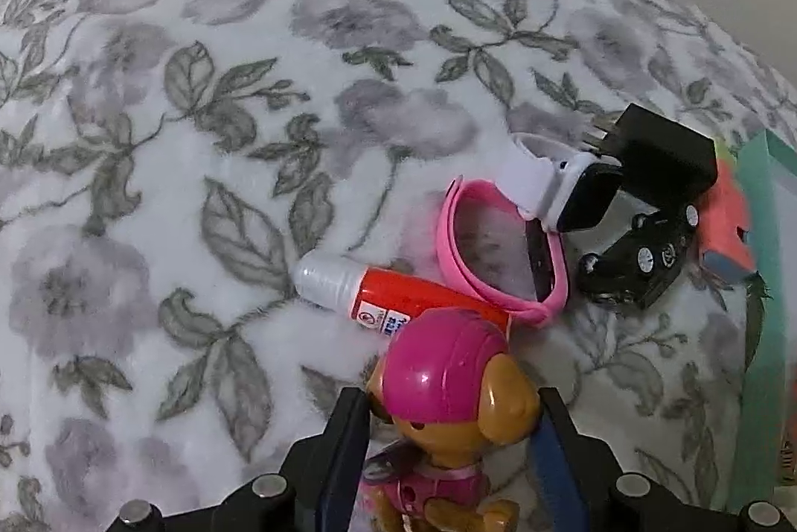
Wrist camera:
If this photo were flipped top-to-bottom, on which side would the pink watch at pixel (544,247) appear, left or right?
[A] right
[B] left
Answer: A
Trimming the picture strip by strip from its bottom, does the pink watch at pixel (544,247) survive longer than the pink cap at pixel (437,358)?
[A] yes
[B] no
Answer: A
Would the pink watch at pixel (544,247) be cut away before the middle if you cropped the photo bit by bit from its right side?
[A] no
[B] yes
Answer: B
